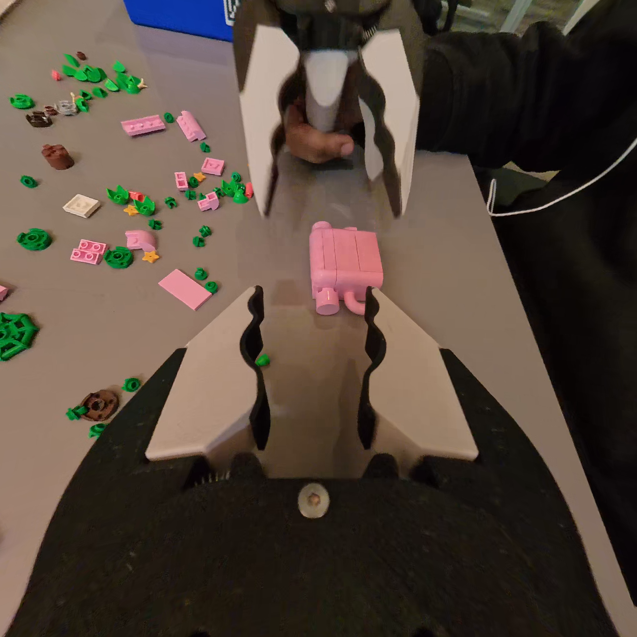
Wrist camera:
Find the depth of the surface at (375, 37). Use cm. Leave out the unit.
14.8
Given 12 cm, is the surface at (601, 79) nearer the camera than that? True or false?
False
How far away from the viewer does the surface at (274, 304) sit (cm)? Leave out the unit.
18.9
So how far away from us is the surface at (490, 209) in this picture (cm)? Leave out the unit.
28.6
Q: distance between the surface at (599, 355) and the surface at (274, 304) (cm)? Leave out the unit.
22.0
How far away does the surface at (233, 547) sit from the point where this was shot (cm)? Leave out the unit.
4.4
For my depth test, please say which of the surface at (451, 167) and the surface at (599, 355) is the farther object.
surface at (451, 167)
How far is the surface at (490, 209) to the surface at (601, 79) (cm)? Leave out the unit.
12.8
